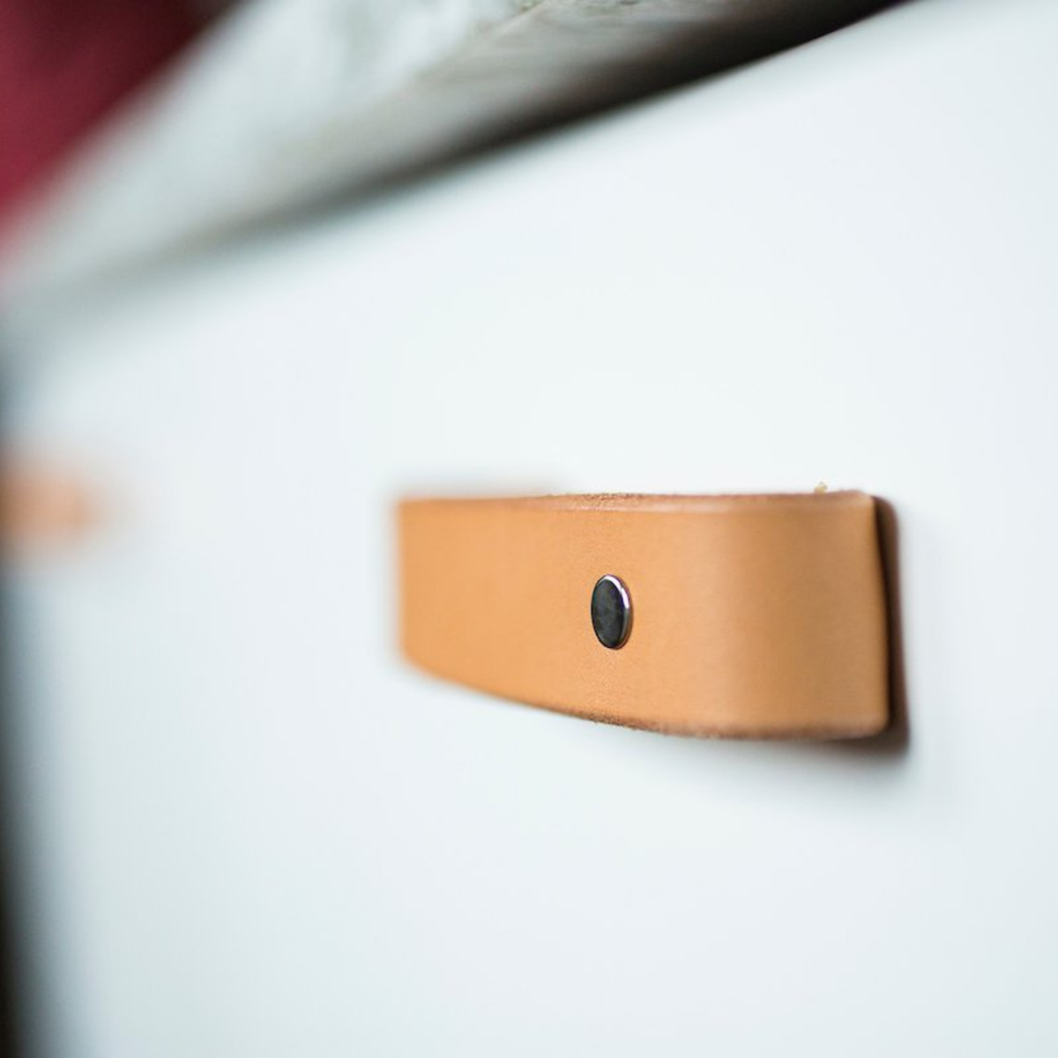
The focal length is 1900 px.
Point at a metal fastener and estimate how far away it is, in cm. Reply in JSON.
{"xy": [612, 612], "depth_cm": 21.8}
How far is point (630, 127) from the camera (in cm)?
26.0
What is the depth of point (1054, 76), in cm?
20.0
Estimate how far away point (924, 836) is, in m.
0.218
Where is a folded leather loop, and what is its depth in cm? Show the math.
Position in the image: (691, 602)
Edge pixels: (403, 581), (885, 631)
Size in pixels = √((885 − 403)² + (631 − 581)²) = 485 px
True size ≈ 5.4 cm
Distance = focal length × true size ÷ size in pixels = 1900 × 5.4 ÷ 485 = 21.2 cm
